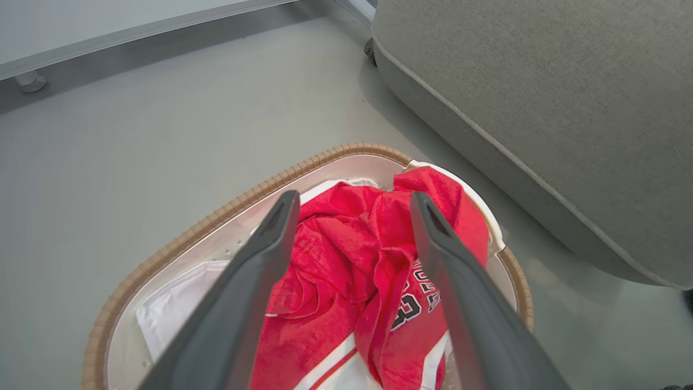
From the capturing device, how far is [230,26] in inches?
21.25

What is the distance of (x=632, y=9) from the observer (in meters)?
0.211

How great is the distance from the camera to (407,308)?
7.33 inches

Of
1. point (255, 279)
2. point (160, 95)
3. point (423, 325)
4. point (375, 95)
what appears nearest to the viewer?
point (255, 279)

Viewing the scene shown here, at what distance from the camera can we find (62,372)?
0.842ft

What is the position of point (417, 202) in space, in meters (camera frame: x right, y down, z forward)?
(0.026, 0.002, 0.099)

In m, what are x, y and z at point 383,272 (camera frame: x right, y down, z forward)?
(0.026, 0.053, 0.191)

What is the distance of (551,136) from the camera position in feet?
0.987

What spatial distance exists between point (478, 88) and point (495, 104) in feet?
0.091

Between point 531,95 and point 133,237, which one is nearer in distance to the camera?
point 531,95

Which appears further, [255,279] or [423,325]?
[423,325]

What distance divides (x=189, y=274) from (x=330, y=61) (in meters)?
0.478

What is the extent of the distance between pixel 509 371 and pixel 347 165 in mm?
237

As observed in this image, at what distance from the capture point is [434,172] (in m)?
0.233

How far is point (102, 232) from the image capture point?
32.2cm

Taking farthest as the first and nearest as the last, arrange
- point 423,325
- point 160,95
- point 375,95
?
point 375,95, point 160,95, point 423,325

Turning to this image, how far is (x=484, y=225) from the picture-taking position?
0.226m

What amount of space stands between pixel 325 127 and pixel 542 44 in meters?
0.309

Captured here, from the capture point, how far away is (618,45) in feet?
0.734

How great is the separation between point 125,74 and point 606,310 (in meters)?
0.851

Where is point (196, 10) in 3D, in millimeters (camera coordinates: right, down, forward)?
(-244, -301, 427)

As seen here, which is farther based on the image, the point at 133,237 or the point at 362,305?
the point at 133,237

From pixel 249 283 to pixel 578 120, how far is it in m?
0.348
